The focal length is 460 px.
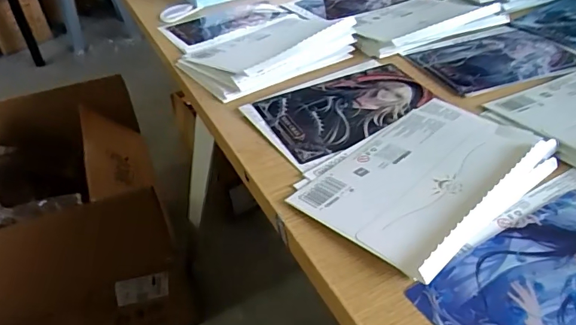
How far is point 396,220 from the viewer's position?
0.325 m

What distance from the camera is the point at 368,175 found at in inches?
14.73

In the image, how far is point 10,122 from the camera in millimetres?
1135

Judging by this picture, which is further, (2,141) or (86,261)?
(2,141)

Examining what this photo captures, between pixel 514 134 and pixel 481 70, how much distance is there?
0.147 metres

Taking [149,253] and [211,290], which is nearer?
[149,253]

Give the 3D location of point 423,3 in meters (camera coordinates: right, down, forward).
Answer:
(0.204, -0.240, 0.691)

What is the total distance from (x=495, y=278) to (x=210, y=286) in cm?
95.5

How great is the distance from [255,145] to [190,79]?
0.159 metres

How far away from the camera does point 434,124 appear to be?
1.397 feet

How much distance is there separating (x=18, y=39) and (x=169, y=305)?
1.920 metres

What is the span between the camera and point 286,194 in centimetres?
37.0

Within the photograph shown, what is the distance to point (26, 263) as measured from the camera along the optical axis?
2.871 feet

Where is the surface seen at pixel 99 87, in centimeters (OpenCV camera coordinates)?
(-49.8, -19.8, 121.9)

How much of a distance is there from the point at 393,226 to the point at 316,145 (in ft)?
0.402

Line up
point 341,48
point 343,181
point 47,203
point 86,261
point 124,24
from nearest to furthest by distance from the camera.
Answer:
1. point 343,181
2. point 341,48
3. point 47,203
4. point 86,261
5. point 124,24

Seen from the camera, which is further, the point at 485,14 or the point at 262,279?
the point at 262,279

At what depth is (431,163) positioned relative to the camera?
1.230 ft

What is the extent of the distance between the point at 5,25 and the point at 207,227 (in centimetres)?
186.4

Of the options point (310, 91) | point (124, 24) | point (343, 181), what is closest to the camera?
point (343, 181)

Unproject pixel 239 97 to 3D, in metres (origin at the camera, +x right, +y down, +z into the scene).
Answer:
(-0.052, -0.069, 0.491)

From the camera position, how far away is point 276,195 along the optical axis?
0.368 meters

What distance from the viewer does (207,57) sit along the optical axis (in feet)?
1.808
